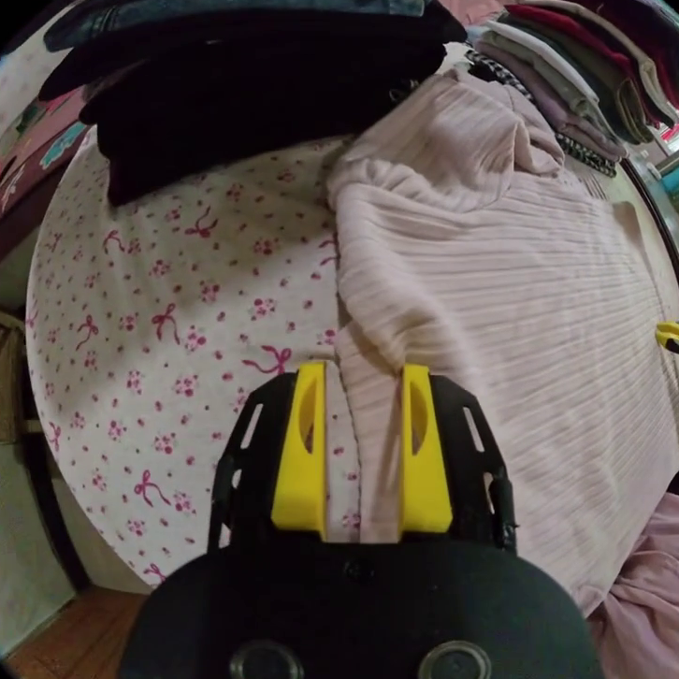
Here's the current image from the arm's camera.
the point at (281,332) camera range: 198mm
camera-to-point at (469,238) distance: 234mm
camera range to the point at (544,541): 159mm
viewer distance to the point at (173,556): 147mm
